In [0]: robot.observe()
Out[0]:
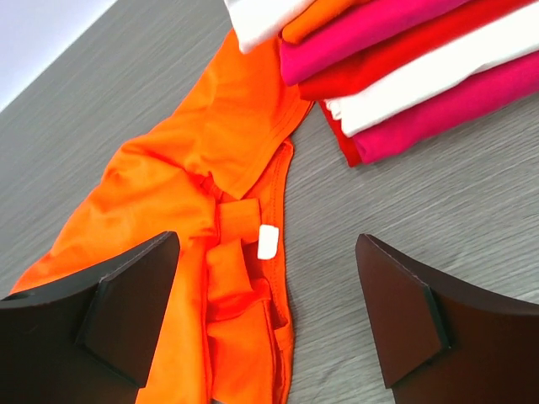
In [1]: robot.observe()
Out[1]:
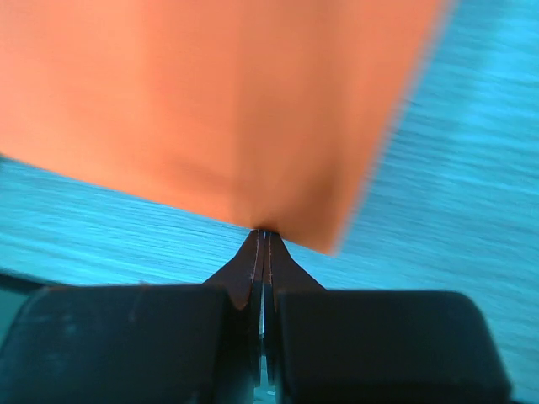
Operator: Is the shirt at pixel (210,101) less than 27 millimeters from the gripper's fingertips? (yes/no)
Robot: no
